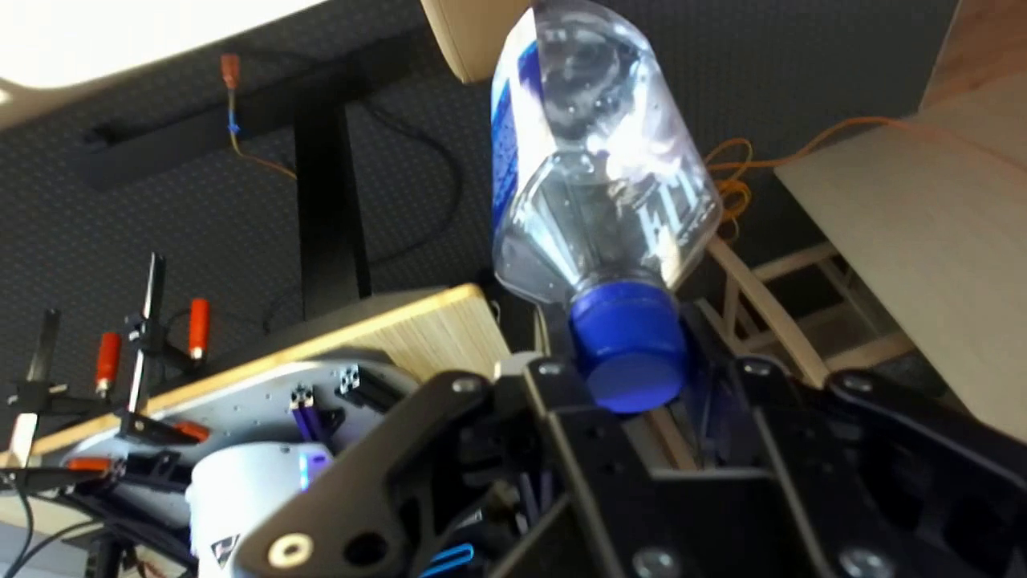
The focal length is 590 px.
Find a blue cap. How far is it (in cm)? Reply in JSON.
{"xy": [628, 349], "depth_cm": 14.3}
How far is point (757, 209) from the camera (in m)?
1.89
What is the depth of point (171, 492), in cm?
74.0
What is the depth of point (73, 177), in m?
1.19
